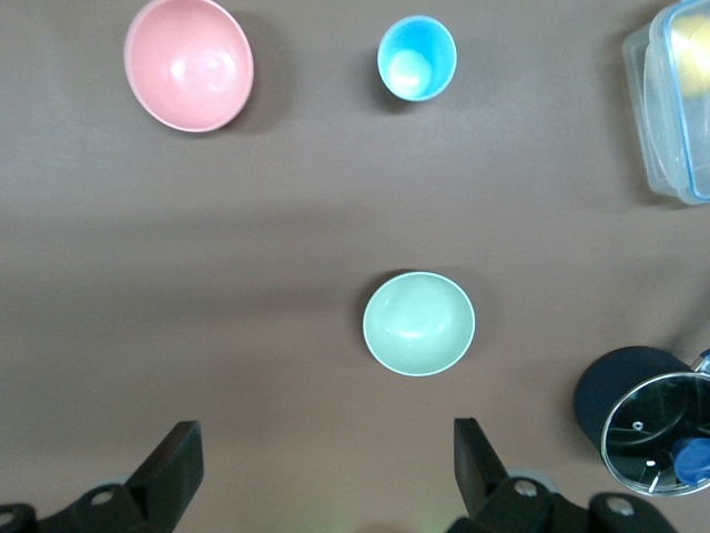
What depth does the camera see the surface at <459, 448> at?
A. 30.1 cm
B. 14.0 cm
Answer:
B
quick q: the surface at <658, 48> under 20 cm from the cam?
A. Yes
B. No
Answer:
B
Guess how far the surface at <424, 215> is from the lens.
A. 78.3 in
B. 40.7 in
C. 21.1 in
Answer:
C
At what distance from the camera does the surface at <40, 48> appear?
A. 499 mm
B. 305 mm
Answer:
A
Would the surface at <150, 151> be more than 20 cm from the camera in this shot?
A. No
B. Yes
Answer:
B
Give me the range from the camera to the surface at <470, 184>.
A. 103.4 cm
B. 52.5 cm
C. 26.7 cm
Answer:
B
